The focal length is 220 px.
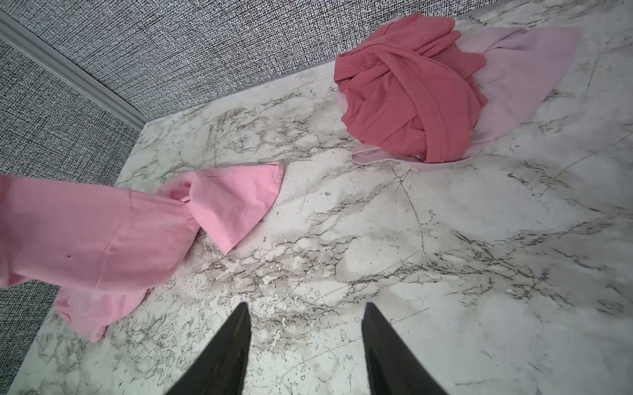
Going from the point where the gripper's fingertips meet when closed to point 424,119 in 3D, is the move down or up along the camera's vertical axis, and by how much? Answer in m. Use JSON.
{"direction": "up", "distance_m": 0.122}

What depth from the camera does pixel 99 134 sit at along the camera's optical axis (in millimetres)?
664

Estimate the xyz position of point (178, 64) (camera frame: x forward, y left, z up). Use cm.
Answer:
(55.9, 32.6, 29.8)

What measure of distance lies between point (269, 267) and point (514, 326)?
266 millimetres

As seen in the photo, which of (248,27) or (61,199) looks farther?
(248,27)

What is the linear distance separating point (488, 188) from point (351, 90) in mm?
190

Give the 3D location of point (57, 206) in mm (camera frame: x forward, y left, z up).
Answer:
(260, 295, -18)

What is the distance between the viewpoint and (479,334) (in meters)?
0.20

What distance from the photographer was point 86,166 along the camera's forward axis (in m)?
0.63

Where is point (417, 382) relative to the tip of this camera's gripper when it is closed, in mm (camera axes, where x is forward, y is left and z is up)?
(-38, -29, 4)

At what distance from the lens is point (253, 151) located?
435 millimetres

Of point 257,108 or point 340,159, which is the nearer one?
point 340,159

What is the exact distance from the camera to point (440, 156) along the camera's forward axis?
0.24 metres

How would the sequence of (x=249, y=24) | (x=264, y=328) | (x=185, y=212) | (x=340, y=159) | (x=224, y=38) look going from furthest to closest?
(x=224, y=38)
(x=249, y=24)
(x=185, y=212)
(x=340, y=159)
(x=264, y=328)

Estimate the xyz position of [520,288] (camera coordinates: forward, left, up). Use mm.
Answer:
(201, -193, -83)

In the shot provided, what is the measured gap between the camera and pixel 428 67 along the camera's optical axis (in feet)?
0.77

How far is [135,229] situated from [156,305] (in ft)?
0.47

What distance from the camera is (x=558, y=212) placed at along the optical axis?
0.21m

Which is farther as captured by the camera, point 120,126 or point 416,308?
point 120,126

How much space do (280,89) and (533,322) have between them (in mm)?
494

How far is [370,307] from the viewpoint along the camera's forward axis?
0.09m

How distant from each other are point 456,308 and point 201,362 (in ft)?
0.78

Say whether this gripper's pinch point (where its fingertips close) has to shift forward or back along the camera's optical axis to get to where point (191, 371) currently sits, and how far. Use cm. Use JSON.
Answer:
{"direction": "back", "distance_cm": 3.3}

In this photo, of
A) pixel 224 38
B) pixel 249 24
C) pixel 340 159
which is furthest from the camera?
pixel 224 38

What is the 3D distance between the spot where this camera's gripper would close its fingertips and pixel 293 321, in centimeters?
20.4

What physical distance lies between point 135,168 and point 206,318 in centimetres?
49.6

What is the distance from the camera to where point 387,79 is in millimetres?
263
